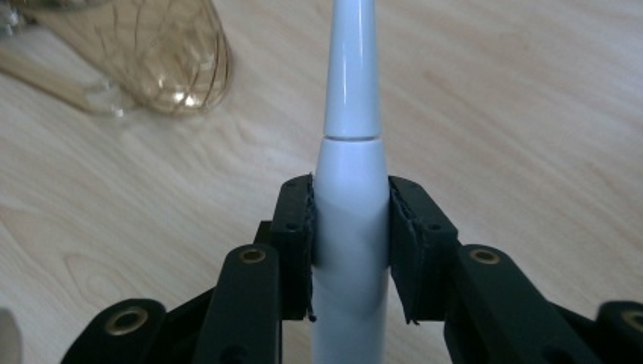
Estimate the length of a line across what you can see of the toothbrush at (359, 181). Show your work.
Actual size ≈ 2.0 cm
Edges: (314, 181), (387, 182)
Apparent size = √((387 − 314)² + (182 − 181)²) = 73 px
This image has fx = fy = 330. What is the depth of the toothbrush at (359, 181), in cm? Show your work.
Distance = focal length × actual size / apparent size = 330 × 2.0 / 73 = 9.0 cm
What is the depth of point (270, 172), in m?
0.207
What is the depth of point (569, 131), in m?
0.210
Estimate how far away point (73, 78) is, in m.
0.223
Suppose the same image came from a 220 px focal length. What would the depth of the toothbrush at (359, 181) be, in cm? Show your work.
Distance = focal length × actual size / apparent size = 220 × 2.0 / 73 = 6.0 cm
